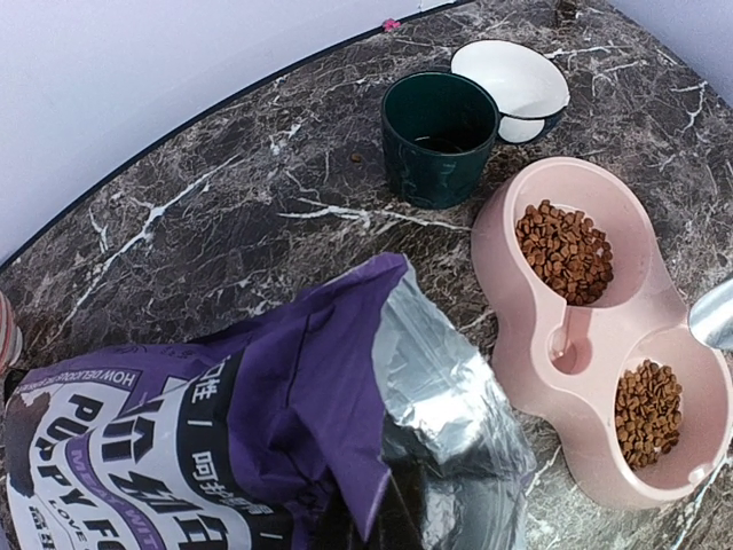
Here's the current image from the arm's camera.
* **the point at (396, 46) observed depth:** 414 millimeters
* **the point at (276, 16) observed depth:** 369 millimeters
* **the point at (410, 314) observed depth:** 155 millimeters
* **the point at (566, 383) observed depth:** 223 millimeters
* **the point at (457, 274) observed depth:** 309 millimeters
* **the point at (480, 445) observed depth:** 161 millimeters
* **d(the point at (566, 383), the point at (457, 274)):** 124 millimeters
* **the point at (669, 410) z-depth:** 241 millimeters
